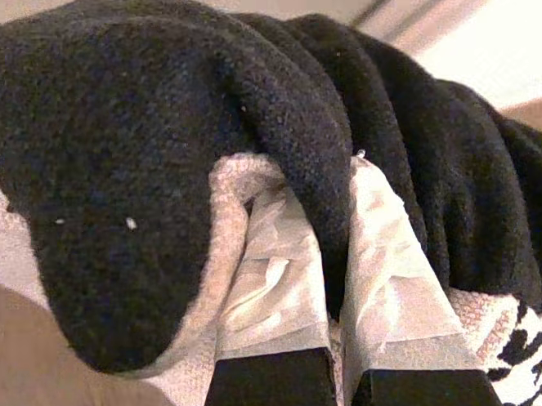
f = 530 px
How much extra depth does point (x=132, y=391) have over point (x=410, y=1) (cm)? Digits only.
26.8
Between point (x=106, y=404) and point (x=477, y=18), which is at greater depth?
point (x=106, y=404)
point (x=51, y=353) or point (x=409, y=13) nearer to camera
point (x=409, y=13)
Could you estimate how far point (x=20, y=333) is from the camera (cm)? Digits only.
78.6
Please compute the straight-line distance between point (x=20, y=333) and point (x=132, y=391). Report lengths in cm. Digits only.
19.0
